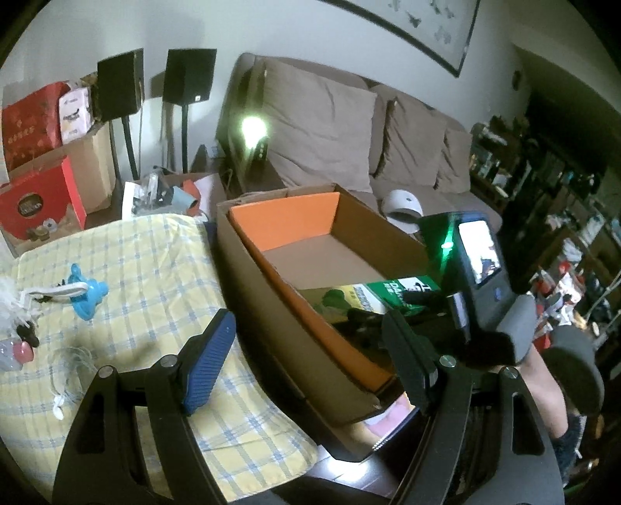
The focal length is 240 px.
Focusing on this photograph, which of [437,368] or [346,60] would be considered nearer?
[437,368]

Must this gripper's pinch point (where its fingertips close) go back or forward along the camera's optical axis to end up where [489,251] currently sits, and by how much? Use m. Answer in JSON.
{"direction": "forward", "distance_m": 0.021}

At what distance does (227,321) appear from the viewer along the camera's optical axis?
0.357 feet

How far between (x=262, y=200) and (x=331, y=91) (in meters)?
0.765

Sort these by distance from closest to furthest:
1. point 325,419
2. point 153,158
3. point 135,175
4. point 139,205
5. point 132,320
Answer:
point 132,320
point 325,419
point 139,205
point 135,175
point 153,158

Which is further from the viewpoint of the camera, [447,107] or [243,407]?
[447,107]

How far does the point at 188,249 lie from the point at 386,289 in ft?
0.979

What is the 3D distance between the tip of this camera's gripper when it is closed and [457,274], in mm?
97

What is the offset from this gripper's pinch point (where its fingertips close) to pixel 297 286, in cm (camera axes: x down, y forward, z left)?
(2.3, 24.3, 1.7)

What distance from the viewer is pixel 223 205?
33.8cm

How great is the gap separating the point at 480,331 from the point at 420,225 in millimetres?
83

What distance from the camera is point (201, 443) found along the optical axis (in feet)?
0.518

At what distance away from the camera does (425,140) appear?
3.896 ft

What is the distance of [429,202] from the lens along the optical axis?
3.900ft

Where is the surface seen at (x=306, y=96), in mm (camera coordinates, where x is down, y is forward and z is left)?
(-596, 791, 9)

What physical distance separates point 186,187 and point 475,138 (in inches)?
107.73

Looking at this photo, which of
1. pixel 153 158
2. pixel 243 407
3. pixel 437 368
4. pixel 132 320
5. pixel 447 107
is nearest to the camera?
pixel 437 368

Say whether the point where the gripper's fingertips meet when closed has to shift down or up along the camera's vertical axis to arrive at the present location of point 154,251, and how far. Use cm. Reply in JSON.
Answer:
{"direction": "up", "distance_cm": 3.2}

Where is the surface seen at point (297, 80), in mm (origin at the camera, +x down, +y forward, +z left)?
(-656, 757, 42)

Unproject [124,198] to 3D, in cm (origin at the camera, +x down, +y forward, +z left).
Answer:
(-15.6, 55.1, 55.2)

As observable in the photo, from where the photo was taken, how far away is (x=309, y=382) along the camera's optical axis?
261 millimetres

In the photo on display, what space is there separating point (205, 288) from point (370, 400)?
9.44 inches

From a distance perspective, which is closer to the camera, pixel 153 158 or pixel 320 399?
pixel 320 399

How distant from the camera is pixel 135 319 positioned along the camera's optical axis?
23.5 cm

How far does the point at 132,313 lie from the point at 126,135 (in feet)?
2.466

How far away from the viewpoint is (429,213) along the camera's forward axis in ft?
3.551

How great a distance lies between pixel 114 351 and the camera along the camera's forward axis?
19.5 cm
